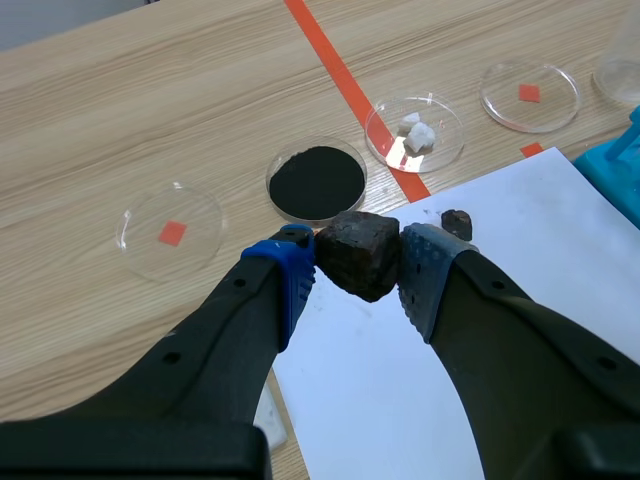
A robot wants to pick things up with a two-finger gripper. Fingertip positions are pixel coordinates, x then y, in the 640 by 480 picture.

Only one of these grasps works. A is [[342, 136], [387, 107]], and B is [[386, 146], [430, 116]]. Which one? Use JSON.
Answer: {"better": "B", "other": "misses"}

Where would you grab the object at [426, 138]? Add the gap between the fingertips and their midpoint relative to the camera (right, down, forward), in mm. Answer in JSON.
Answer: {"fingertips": [[383, 112], [451, 160]], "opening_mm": 81, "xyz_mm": [85, -103, 361]}

